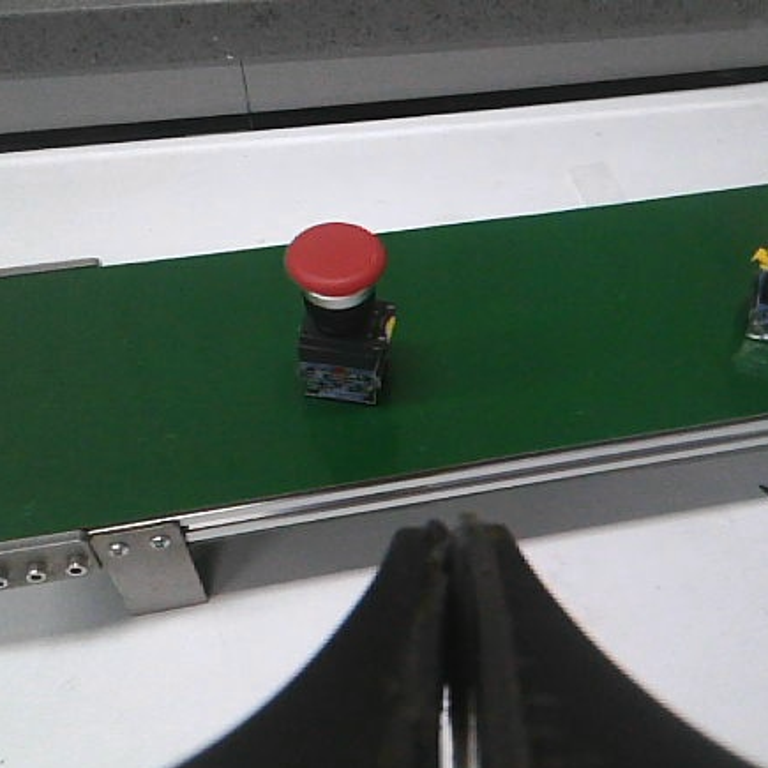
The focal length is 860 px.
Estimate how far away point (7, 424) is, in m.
0.36
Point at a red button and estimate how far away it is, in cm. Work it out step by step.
Location: (336, 260)
Endpoints: (285, 259), (385, 259)
Size in the image = 385 - 285 = 100 px
Physical size: about 3.8 cm
Distance = focal length * physical size / size in the image = 860 * 3.8 / 100 = 32.7 cm
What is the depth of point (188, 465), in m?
0.35
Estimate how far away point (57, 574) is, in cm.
33.8
